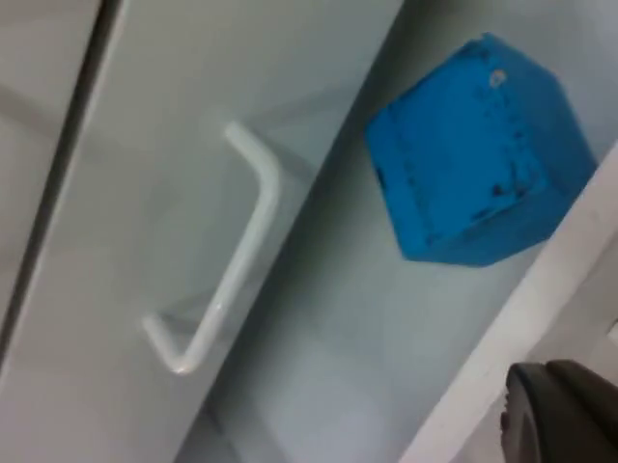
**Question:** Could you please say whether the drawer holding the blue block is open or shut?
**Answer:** It is open.

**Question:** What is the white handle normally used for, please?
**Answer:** It is normally gripped to pull a drawer open or push it shut.

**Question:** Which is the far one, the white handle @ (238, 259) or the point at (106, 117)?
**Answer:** the white handle @ (238, 259)

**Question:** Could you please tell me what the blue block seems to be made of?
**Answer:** It is hard to be certain, but it looks like a solid block with a worn, blue-painted surface, possibly wood.

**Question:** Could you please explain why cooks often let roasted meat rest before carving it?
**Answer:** Resting lets the juices settle back through the meat, so less is lost when it is carved.

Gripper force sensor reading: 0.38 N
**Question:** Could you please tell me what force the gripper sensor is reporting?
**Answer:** The gripper force sensor is reporting 0.38 N.

